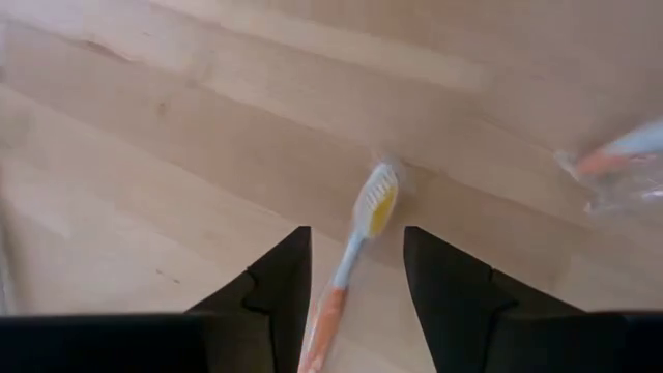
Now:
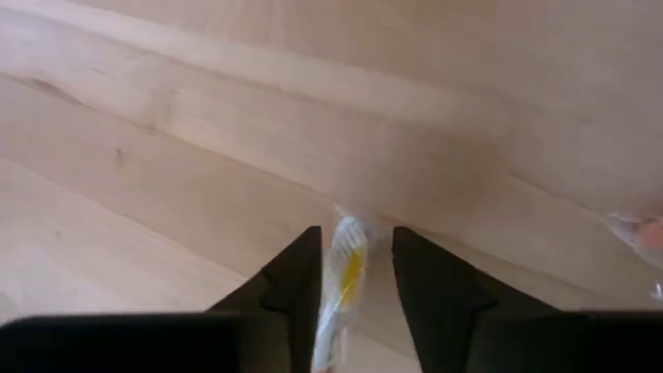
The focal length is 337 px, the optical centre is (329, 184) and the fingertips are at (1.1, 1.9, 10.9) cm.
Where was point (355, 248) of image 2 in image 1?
[388, 187]
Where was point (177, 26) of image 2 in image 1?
out of view
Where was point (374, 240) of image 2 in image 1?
[401, 181]
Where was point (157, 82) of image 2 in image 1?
[199, 44]
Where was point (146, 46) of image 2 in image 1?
[191, 13]
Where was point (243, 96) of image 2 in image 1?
[275, 58]
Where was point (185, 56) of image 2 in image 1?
[224, 23]
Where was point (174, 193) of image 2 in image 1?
[212, 140]
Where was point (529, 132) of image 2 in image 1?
[500, 86]
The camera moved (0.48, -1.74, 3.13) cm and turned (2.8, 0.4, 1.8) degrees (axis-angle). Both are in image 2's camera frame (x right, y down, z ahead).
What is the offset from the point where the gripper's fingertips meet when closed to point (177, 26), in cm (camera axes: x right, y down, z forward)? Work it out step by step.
In image 1: out of view, so can't triangulate
Estimated depth ≈ 14.1 cm
Right of the camera = (x - centre x) × depth / focal length = (177 - 329) × 14.1 / 337 = -6.4 cm
Down from the camera = (y - centre y) × depth / focal length = (26 - 184) × 14.1 / 337 = -6.6 cm
Offset = (right, down, depth) - fingertips = (-6.4, -6.6, 14.1) - (1.1, 1.9, 10.9) = (-7.5, -8.5, 3.2) cm
Between the fingers? no
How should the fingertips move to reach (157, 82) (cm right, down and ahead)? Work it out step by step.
In image 1: (199, 44)
Lens distortion: small
With the camera's turn undone = (199, 44) rotated by (-2.8, -0.4, -1.8) degrees = (195, 67)
Shift in x = 195 - 157 = 38 px
Pixels from centre = 195 - 329 = -134 px
Depth = (focal length × move right - pixels from centre × move ahead) / shift = (337 × 0.48 - (-134) × 3.13) / 38 = (161.76 - (-419.42)) / 38 = 581.18 / 38 = 15.3 cm
Right of the camera = (x - centre x) × depth / focal length = (157 - 329) × 15.3 / 337 = -7.8 cm
Down from the camera = (y - centre y) × depth / focal length = (82 - 184) × 15.3 / 337 = -4.6 cm
Offset = (right, down, depth) - fingertips = (-7.8, -4.6, 15.3) - (1.1, 1.9, 10.9) = (-8.9, -6.5, 4.4) cm
Between the fingers? no
